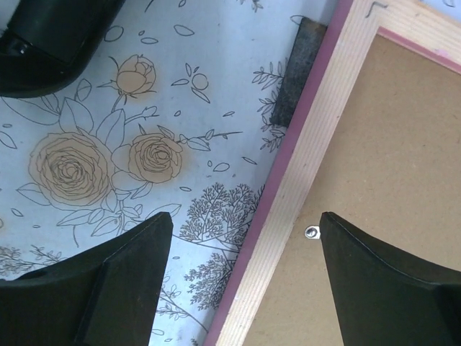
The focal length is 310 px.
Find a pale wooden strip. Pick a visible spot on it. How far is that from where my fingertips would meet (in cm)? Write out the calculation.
Where the fingertips would meet: pixel (247, 215), depth ≈ 14.9 cm
Pale wooden strip: pixel (359, 29), depth ≈ 14.3 cm
Forward = object depth - fingertip depth = 14.3 - 14.9 = -0.6 cm
Right of the fingertips ≈ 5.2 cm
Down from the fingertips ≈ -8.7 cm
Total distance = √(forward² + right² + down²) = √((-0.6)² + 5.2² + (-8.7)²) = 10.2 cm
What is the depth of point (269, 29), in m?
0.146
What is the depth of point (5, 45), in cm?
11.1
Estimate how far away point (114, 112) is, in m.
0.147
